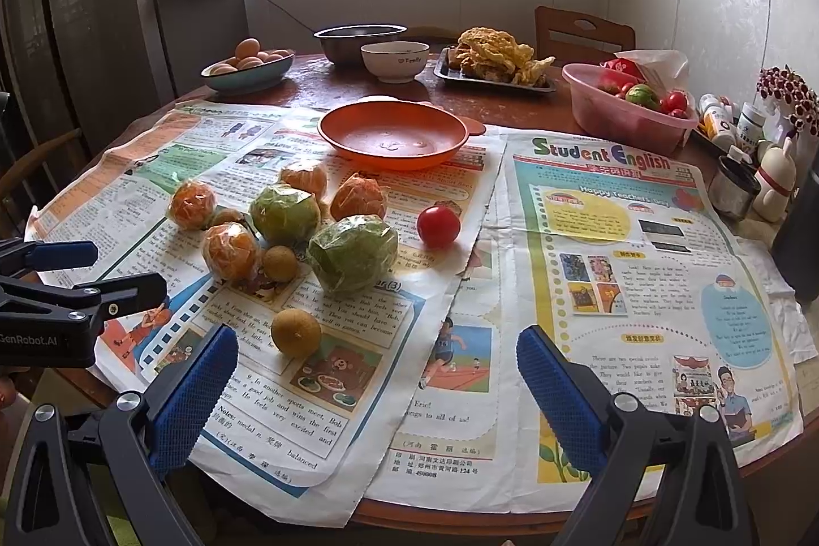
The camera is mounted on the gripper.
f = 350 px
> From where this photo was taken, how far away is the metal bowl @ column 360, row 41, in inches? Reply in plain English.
Looking through the camera, the metal bowl @ column 360, row 41 is about 22.4 in away.
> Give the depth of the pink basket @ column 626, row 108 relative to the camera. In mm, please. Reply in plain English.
The z-distance from the camera to the pink basket @ column 626, row 108 is 292 mm.
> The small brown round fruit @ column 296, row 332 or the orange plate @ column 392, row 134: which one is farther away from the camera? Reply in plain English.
Between the small brown round fruit @ column 296, row 332 and the orange plate @ column 392, row 134, the greater distance from the camera belongs to the orange plate.
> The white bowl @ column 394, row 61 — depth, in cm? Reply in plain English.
Looking through the camera, the white bowl @ column 394, row 61 is about 49.2 cm away.
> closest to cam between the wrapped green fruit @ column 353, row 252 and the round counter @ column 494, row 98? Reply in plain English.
Checking the wrapped green fruit @ column 353, row 252 against the round counter @ column 494, row 98, the one with less depth is the wrapped green fruit.
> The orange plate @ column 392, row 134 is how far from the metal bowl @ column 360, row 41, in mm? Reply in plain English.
The straight-line distance between the metal bowl @ column 360, row 41 and the orange plate @ column 392, row 134 is 319 mm.
